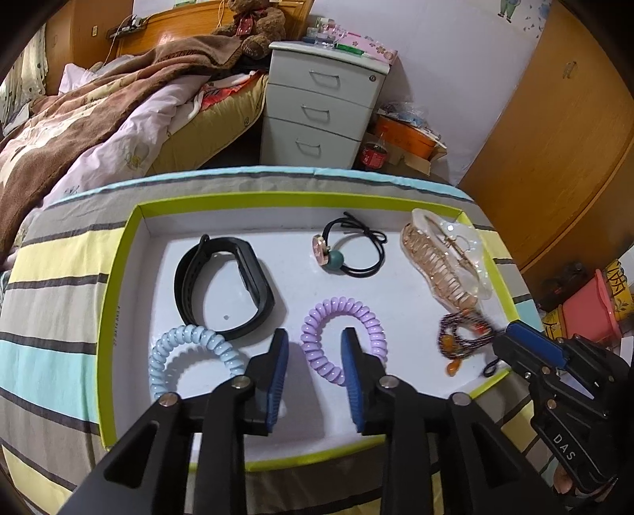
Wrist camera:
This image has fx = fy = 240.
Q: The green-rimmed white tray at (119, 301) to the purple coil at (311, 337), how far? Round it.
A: 11 cm.
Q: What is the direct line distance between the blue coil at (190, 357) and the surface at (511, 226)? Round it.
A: 96 cm.
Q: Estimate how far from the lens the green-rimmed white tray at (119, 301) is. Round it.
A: 10 cm.
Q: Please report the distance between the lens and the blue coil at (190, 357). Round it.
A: 12 cm.
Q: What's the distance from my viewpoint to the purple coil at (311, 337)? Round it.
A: 13 cm.
